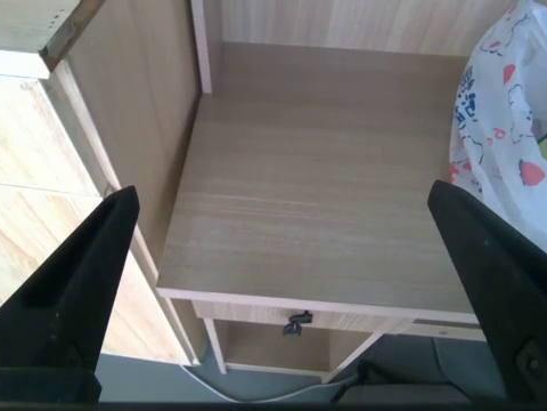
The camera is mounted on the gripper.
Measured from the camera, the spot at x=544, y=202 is 16.1 in away.
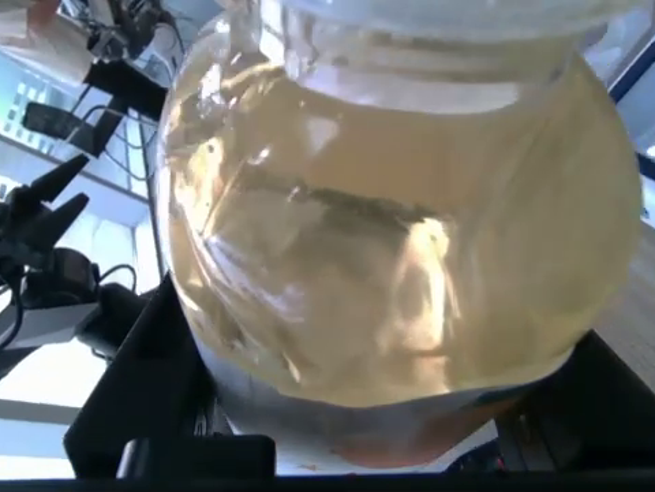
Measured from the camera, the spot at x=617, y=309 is 14.2 in away.
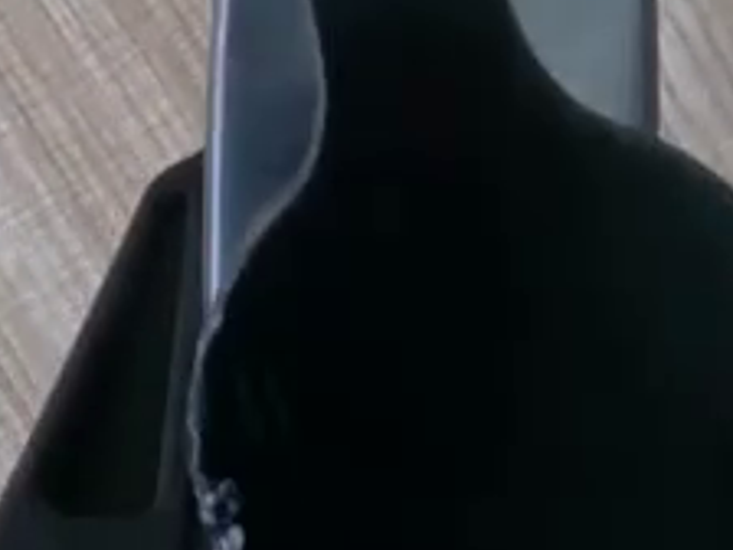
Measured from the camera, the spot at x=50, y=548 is 3.1 in away.
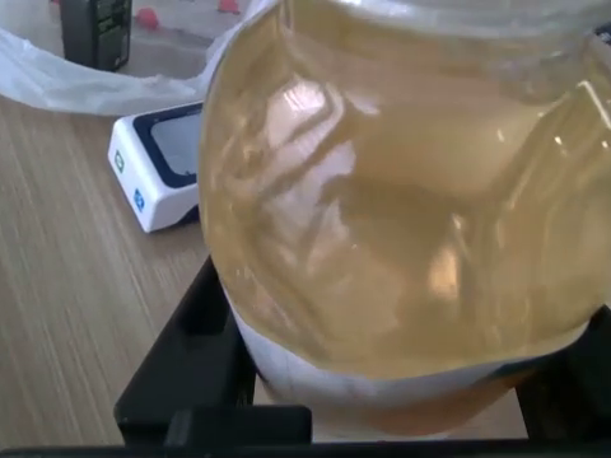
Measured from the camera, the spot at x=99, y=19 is 16.2 in away.
